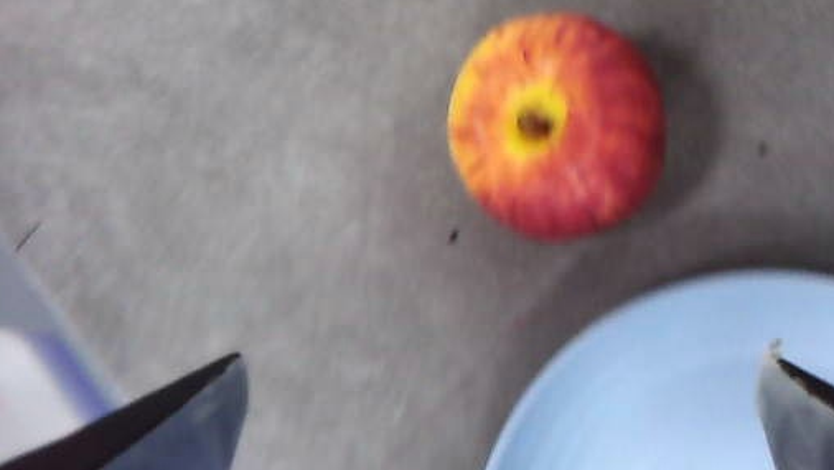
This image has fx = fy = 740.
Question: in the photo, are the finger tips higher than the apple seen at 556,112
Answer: no

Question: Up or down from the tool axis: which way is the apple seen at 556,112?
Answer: up

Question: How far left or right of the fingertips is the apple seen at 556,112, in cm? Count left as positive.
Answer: -1.3

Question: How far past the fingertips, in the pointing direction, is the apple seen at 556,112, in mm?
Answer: 100

